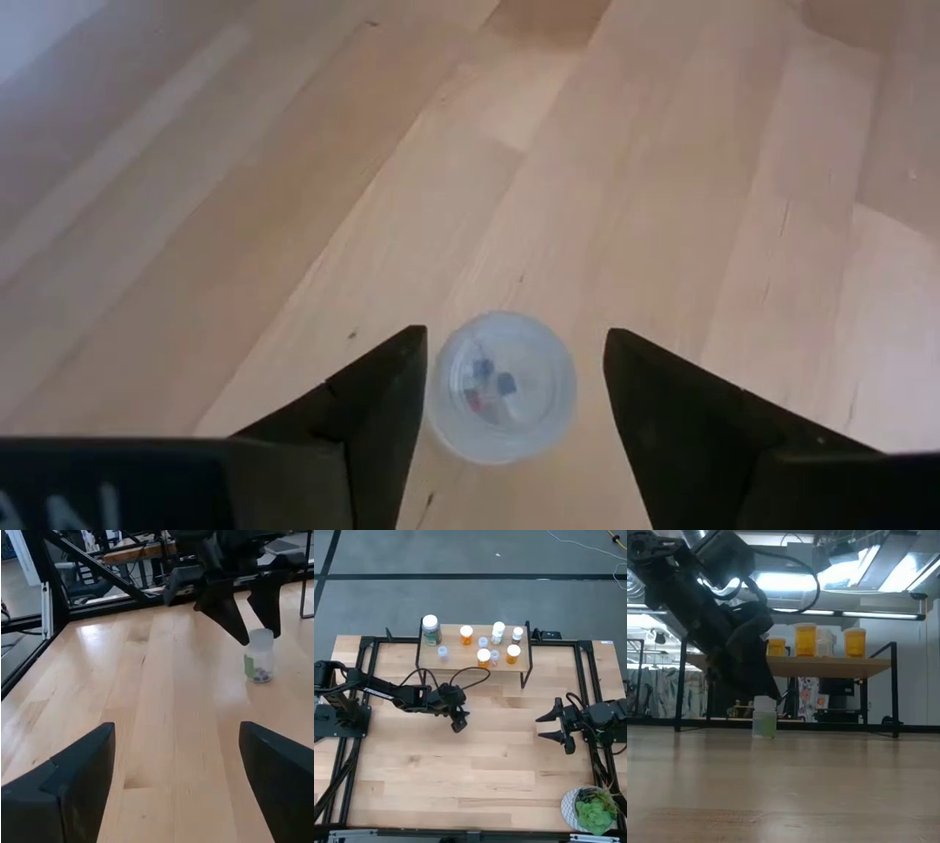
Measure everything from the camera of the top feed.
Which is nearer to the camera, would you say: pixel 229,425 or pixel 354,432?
pixel 354,432

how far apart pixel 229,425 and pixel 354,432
10.9 cm

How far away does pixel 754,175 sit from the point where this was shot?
21.5 cm

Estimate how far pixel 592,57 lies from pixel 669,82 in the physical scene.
3.9 cm

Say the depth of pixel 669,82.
23.1 cm

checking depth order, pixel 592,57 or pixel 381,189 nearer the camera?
pixel 381,189

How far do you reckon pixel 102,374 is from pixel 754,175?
26.7 cm

